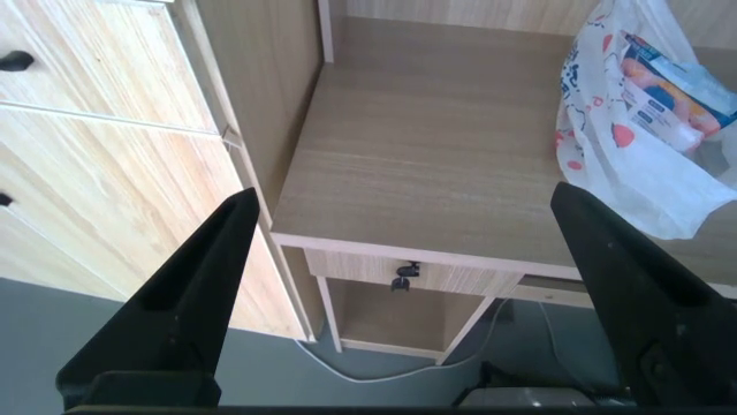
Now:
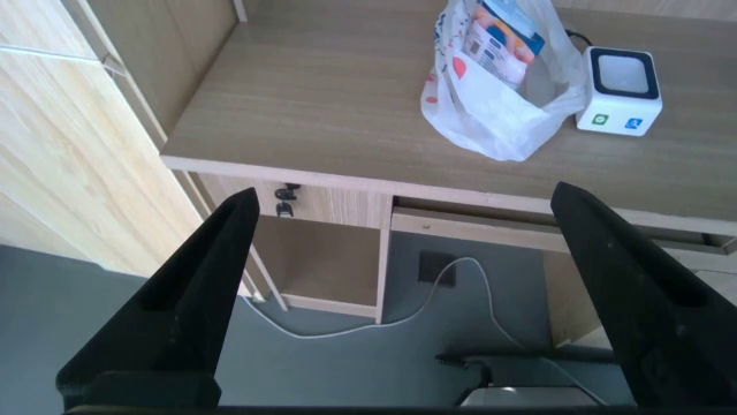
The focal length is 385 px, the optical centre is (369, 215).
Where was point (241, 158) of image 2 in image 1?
[365, 236]
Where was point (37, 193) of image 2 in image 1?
[93, 246]
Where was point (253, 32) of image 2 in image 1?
[343, 75]
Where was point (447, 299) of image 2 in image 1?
[508, 337]
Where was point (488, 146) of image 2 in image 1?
[649, 222]
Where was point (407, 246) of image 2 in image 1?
hidden
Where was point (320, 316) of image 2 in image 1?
[376, 358]
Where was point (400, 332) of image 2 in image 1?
[460, 374]
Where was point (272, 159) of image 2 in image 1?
[401, 237]
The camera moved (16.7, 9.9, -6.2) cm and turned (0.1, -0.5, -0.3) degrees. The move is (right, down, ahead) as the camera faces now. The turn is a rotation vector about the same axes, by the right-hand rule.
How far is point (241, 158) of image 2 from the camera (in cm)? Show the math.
Same point in image 1: (365, 236)
Lens distortion: small
Corrected for the turn = (365, 236) rotated by (-0.1, 0.5, 0.3) degrees = (368, 237)
Disparity in x = 368 - 241 = 127 px
Pixels from centre = 368 - 369 = -1 px
Depth = (focal length * move right - pixels from centre * move ahead) / disparity = (385 * 16.7 - (-1) * (-6.2)) / 127 = (6429.5 - 6.2) / 127 = 6423.3 / 127 = 50.6 cm
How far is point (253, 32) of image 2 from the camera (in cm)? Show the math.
Same point in image 1: (343, 75)
Lens distortion: small
Corrected for the turn = (343, 75) rotated by (-0.1, 0.5, 0.3) degrees = (347, 76)
Disparity in x = 347 - 253 = 94 px
Pixels from centre = 347 - 369 = -22 px
Depth = (focal length * move right - pixels from centre * move ahead) / disparity = (385 * 16.7 - (-22) * (-6.2)) / 94 = (6429.5 - 136.4) / 94 = 6293.1 / 94 = 66.9 cm
